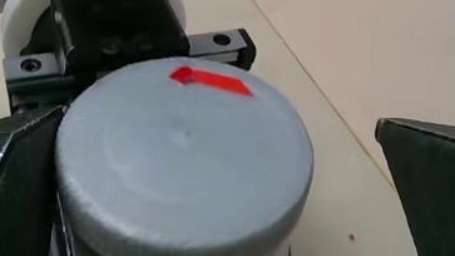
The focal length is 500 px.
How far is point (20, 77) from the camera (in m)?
0.137
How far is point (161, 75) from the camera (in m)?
0.104
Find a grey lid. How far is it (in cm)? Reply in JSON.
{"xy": [184, 178], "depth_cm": 8.4}
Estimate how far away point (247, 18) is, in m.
0.459
